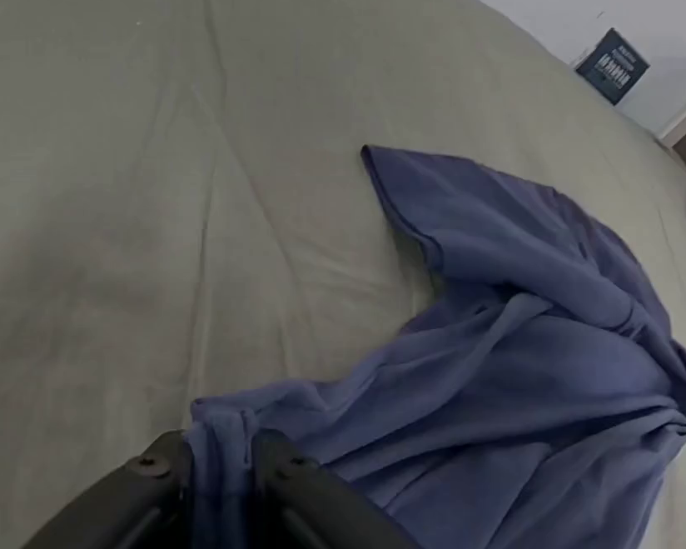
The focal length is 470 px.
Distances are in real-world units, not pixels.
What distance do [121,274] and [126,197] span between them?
43mm

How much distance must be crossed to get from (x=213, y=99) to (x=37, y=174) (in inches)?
5.12

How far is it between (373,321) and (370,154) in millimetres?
127

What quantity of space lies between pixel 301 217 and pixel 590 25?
3.138 ft

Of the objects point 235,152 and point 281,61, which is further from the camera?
point 281,61

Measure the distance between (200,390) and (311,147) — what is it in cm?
18.1

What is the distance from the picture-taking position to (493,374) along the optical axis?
0.244m

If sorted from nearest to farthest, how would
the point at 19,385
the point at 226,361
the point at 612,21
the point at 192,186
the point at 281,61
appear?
1. the point at 19,385
2. the point at 226,361
3. the point at 192,186
4. the point at 281,61
5. the point at 612,21

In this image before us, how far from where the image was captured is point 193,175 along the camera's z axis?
0.760ft

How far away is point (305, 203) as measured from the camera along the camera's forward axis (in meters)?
0.265

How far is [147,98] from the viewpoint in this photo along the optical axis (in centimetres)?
24.8

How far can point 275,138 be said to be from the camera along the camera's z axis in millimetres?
285

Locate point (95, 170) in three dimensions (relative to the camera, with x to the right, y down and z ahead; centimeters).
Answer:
(-11.7, -5.0, 20.1)

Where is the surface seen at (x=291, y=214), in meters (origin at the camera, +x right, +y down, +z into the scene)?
(-0.027, -0.032, 0.255)

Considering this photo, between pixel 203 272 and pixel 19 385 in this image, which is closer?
pixel 19 385

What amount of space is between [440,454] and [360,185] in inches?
6.65

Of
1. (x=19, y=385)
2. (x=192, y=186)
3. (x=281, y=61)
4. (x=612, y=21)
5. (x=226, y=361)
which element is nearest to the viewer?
(x=19, y=385)

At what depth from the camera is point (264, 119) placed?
11.40 inches

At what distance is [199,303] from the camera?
19.4 cm

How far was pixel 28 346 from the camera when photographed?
0.145 metres

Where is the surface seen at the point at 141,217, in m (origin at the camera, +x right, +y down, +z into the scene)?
(-0.091, -0.025, 0.201)

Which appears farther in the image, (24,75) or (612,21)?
(612,21)

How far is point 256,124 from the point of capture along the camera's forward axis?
283 mm
